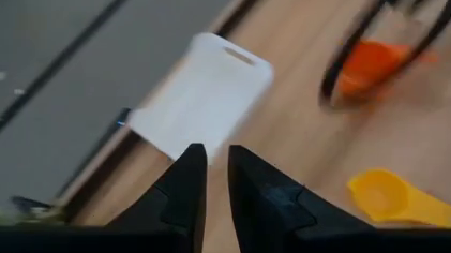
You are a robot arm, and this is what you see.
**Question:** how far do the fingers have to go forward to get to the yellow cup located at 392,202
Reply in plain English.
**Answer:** Along the tool axis, the yellow cup located at 392,202 sits beyond the tool tip by 28.6 centimetres.

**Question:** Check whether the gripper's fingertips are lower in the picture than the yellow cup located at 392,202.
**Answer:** No.

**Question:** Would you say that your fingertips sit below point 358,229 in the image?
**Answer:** No.

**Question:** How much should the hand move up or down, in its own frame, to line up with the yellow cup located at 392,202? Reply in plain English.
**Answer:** The TCP, moving up or down in the gripper's own frame to center on the yellow cup located at 392,202, needs to go 22.0 centimetres down.

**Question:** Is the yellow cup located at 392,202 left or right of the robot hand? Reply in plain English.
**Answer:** To grasp the yellow cup located at 392,202, the jaws have to slide right.

